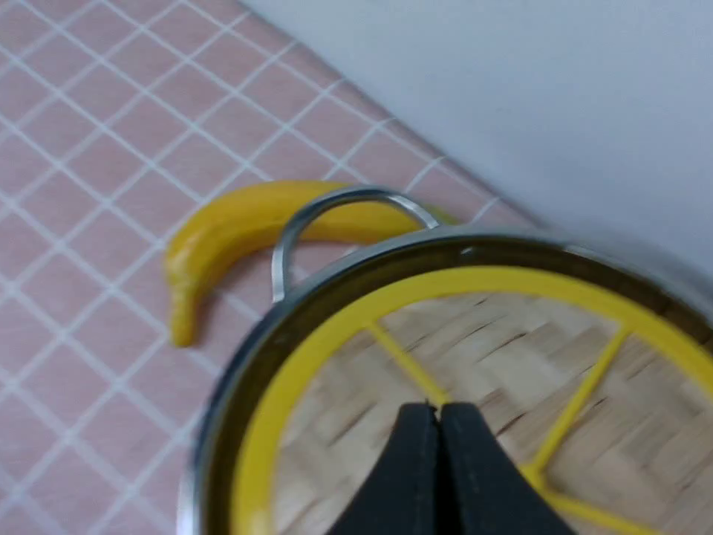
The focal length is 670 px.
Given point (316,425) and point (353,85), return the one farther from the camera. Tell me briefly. Point (353,85) is farther.
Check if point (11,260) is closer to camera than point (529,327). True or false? False.
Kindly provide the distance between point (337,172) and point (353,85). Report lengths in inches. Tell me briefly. Close to 2.7 inches.
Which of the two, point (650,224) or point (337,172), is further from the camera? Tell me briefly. Point (337,172), it's more distant.
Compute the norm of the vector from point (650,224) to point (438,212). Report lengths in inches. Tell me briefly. approx 5.2 inches
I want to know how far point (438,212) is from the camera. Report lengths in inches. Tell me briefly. The camera is 16.5 inches from point (438,212).
